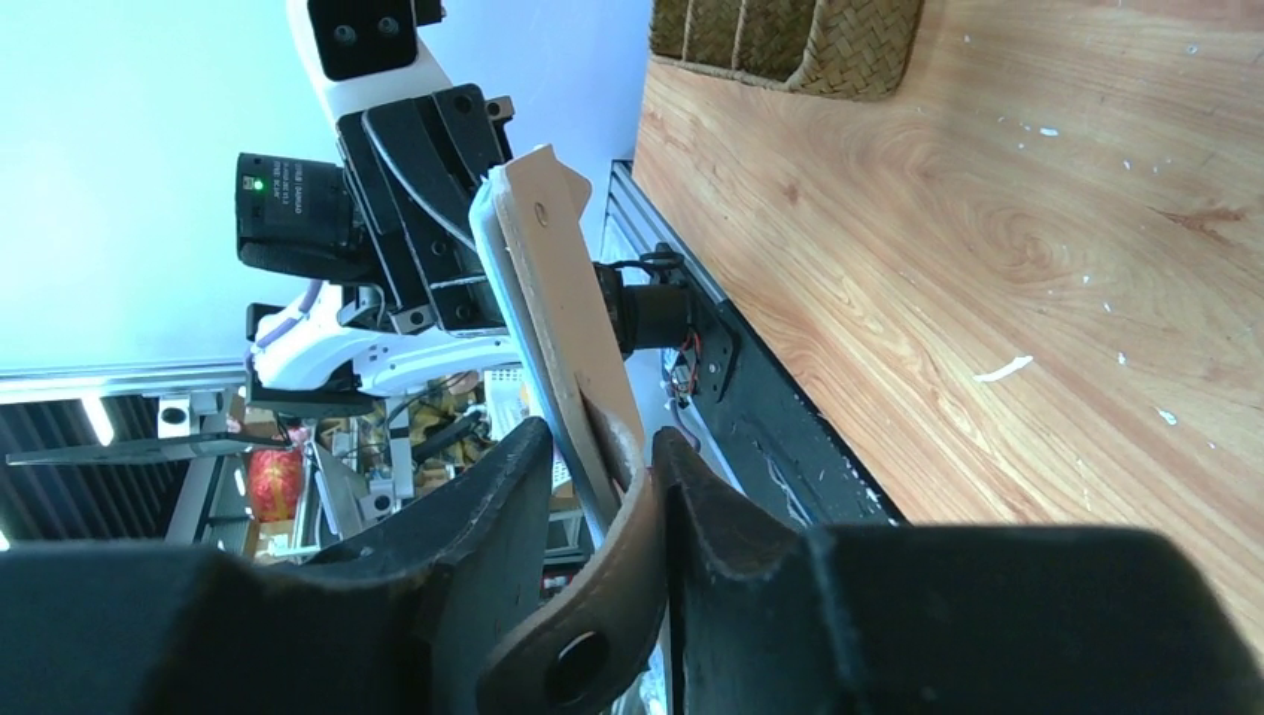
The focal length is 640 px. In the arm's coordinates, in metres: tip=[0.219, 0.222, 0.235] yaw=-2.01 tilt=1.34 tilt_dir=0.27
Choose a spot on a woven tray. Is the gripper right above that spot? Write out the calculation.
Woven tray: pixel (823, 48)
Where the gripper would land: (1207, 390)
Error right in the image: about -0.138 m
Error up in the image: about 0.165 m
Image right, in the arm's axes = (cos(yaw), sin(yaw)) = (cos(-2.01), sin(-2.01)) = (-0.425, -0.905)
Image up, in the arm's axes = (-sin(yaw), cos(yaw)) = (0.905, -0.425)
Move = error right * image right + error up * image up = -0.138 * (-0.425, -0.905) + 0.165 * (0.905, -0.425) = (0.208, 0.055) m
New position = tip + move = (0.219, 0.222) + (0.208, 0.055) = (0.427, 0.277) m
Length of the move = sqrt(0.208^2 + 0.055^2) = 0.215 m
Lined up (within 0.02 m)? 0.215 >= 0.02, so no
